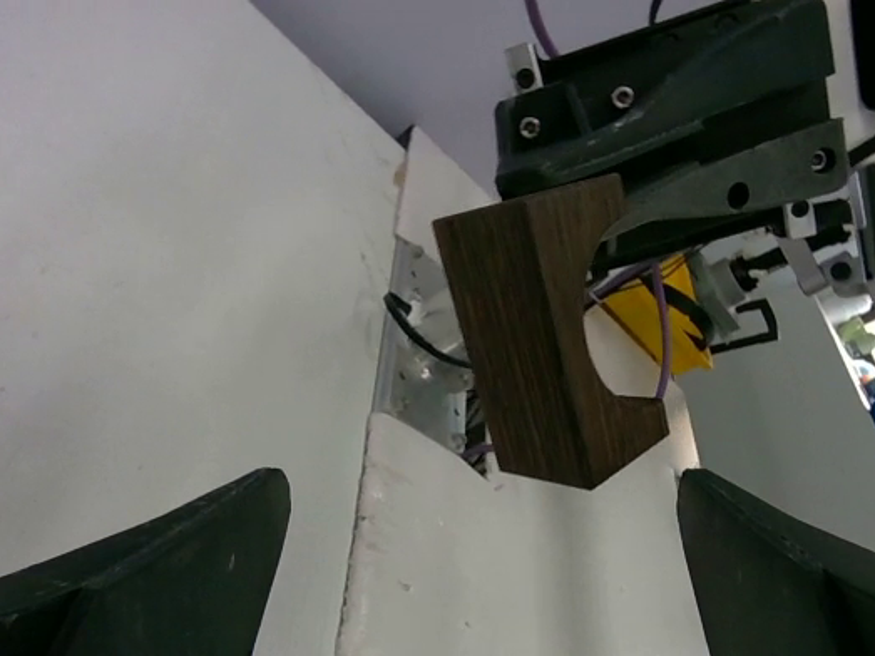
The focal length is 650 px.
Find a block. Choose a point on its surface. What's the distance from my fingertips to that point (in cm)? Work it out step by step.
Where the fingertips would meet: pixel (476, 514), depth ≈ 14.8 cm
Block: pixel (544, 333), depth ≈ 14.7 cm
Forward = object depth - fingertip depth = 14.7 - 14.8 = -0.1 cm
Right of the fingertips ≈ 1.5 cm
Down from the fingertips ≈ -4.1 cm
Straight-line distance = √(forward² + right² + down²) = √((-0.1)² + 1.5² + (-4.1)²) = 4.4 cm
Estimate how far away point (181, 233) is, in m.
0.42
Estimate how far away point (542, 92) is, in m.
0.22
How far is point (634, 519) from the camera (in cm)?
75.5
